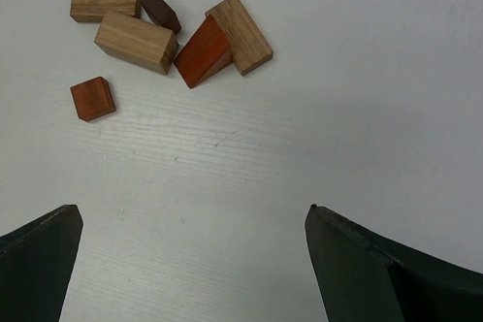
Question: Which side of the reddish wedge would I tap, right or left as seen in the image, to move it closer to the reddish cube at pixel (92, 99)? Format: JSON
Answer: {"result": "right"}

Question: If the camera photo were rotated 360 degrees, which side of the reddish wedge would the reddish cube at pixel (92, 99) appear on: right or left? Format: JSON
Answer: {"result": "left"}

